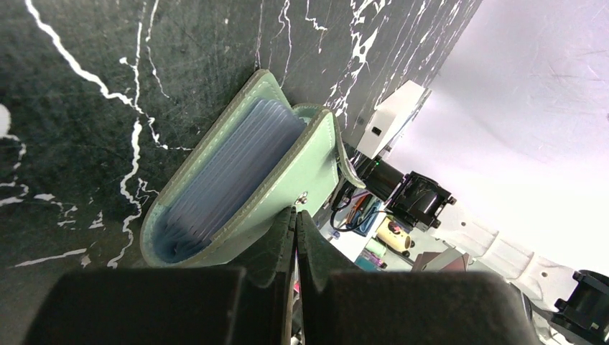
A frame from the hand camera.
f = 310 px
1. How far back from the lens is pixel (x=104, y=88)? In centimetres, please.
About 6.4 centimetres.
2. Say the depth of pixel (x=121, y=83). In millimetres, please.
67 millimetres, roughly.
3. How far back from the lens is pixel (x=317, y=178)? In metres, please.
Maybe 0.137 metres.
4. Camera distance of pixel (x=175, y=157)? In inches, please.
Approximately 3.8 inches.
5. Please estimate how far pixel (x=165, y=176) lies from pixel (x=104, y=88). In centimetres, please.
My estimate is 4.0 centimetres.
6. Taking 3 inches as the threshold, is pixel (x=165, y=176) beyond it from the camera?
yes
